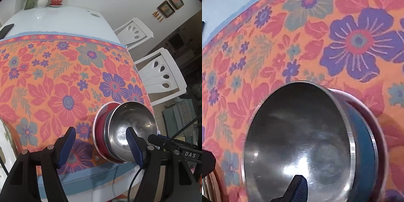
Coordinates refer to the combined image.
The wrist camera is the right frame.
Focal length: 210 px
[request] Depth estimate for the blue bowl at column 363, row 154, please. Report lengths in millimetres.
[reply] 125 mm.
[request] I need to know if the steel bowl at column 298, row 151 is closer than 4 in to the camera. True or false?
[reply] False.
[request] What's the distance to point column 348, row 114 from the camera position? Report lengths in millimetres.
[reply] 127 mm.
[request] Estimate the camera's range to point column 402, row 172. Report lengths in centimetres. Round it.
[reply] 18 cm.
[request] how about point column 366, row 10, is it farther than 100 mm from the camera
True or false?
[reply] True.
